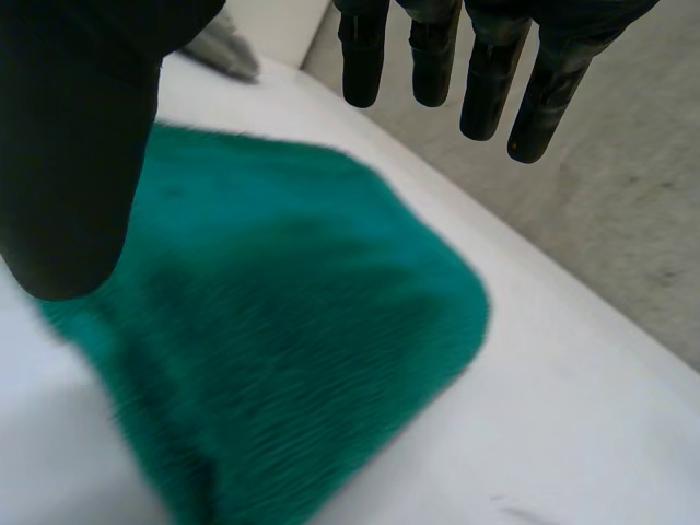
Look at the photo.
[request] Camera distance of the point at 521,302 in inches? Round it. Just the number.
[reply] 16
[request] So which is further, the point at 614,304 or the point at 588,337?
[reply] point at 614,304
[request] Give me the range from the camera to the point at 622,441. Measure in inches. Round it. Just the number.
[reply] 11
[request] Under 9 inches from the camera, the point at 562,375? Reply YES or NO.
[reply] NO.
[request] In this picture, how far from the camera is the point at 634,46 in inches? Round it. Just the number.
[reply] 23
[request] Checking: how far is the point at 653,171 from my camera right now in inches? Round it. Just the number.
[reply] 22
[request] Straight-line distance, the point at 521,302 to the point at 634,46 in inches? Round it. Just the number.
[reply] 17
